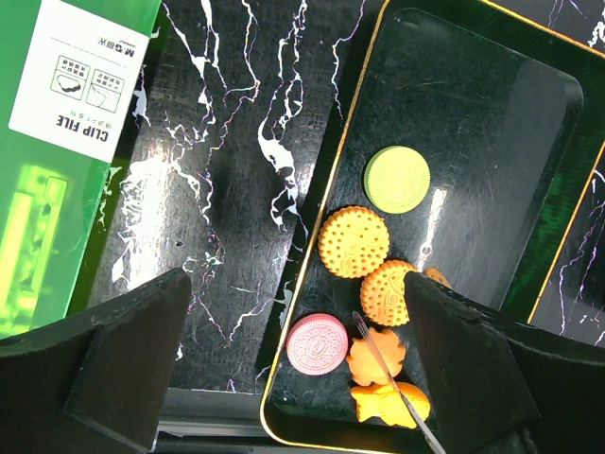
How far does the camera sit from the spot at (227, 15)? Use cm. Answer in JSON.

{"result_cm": 21.5}

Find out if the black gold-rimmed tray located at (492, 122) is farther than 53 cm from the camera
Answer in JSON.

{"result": false}

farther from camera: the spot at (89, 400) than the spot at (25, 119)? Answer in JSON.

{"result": false}

